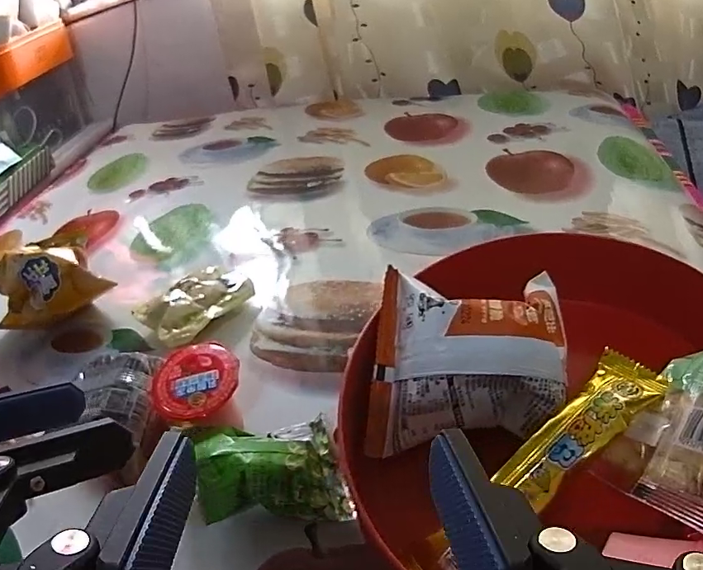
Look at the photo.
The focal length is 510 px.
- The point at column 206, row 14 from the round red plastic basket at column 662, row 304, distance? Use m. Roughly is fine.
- Around 0.70 meters
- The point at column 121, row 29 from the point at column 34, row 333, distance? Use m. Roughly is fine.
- Around 0.59 meters
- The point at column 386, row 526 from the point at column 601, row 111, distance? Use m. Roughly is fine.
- Around 0.51 meters
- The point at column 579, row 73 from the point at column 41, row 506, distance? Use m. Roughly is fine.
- Around 0.70 meters
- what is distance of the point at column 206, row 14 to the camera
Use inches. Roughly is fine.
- Around 26 inches
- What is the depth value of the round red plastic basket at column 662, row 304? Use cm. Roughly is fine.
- Around 25 centimeters
